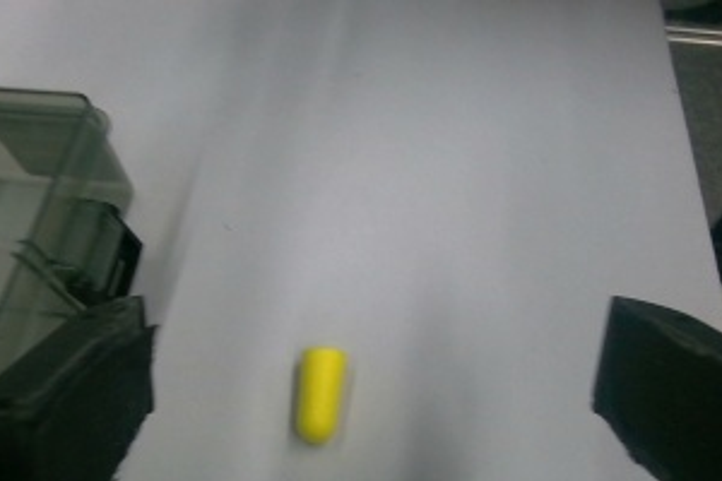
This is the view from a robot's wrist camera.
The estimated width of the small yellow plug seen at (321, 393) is 1.2 cm.
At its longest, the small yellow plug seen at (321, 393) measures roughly 2.5 cm.
